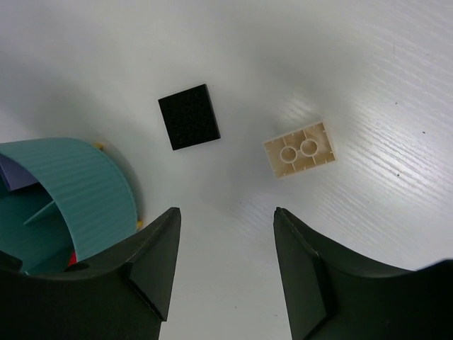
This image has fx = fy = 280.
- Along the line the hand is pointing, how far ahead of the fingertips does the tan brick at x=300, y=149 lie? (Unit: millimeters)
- 68 mm
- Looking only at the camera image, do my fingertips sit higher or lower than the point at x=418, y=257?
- Higher
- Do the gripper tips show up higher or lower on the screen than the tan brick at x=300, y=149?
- Lower
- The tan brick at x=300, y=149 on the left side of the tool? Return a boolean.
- False
